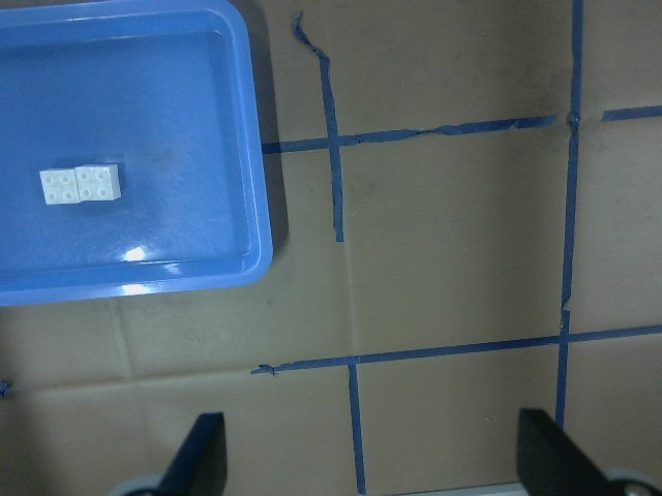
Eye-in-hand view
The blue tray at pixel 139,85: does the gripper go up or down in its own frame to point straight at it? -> up
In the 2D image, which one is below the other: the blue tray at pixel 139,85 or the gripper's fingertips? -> the gripper's fingertips
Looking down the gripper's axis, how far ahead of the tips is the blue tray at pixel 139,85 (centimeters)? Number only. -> 30.5
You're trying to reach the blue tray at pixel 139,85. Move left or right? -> left
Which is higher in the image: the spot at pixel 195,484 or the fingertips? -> the fingertips
